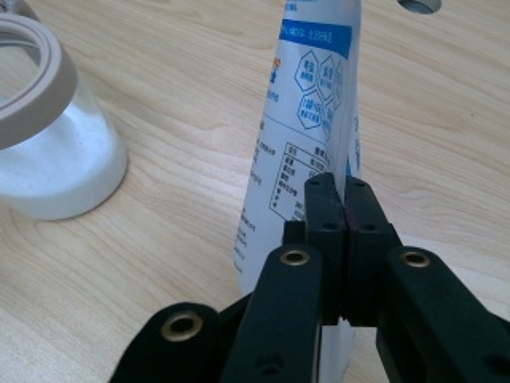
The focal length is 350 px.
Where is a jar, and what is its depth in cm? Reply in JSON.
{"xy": [47, 147], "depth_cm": 17.4}
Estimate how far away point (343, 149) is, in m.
0.106
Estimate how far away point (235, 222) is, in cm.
23.1
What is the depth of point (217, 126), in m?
0.267
